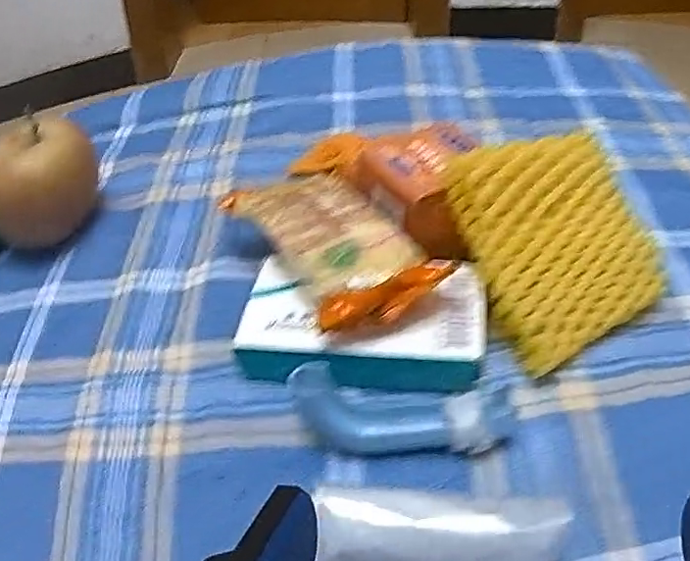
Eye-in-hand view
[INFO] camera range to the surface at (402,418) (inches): 7.6
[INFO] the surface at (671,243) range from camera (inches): 10.1
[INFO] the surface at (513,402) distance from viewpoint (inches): 8.0
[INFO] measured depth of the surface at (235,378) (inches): 8.9
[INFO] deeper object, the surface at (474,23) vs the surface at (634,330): surface at (474,23)
